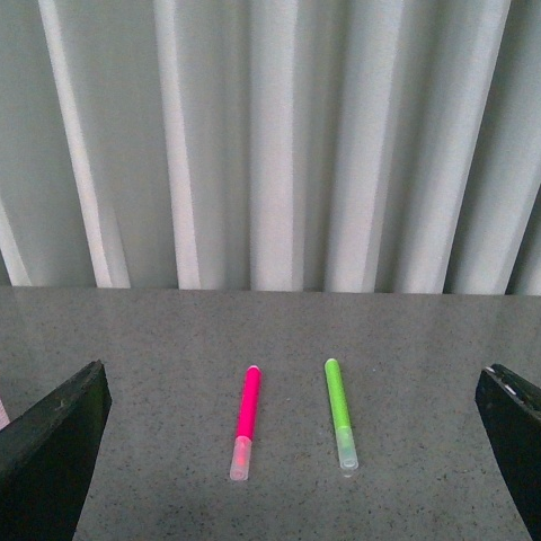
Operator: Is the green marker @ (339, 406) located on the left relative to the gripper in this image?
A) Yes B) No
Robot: B
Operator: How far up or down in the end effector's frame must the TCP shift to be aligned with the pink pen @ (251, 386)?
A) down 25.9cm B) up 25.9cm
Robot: A
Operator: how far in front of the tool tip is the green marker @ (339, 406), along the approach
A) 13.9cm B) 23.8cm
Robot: B
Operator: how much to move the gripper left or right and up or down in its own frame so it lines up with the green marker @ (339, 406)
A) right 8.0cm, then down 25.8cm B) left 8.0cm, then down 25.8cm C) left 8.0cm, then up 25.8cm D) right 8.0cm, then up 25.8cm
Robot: A
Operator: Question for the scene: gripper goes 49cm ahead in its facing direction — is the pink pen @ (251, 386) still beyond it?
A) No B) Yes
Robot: A
